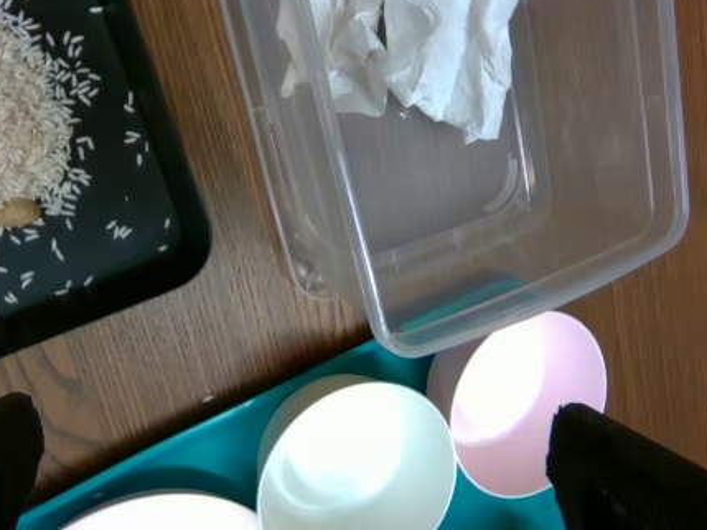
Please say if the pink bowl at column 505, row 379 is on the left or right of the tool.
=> right
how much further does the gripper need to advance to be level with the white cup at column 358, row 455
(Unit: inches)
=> 6.8
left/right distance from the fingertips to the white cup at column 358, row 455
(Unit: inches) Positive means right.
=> 1.6
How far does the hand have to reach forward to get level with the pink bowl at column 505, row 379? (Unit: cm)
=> 22.0
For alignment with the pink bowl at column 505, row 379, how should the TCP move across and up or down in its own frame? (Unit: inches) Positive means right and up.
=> 5.7, -7.2
